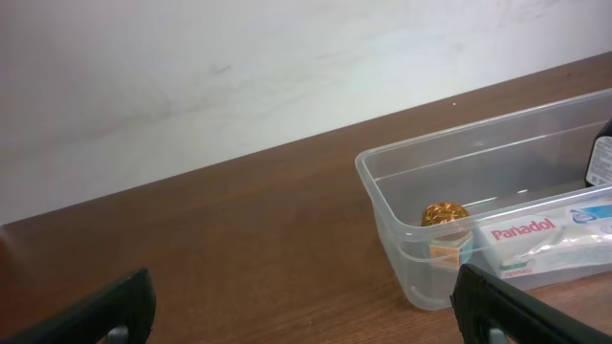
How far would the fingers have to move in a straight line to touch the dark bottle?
about 14.3 inches
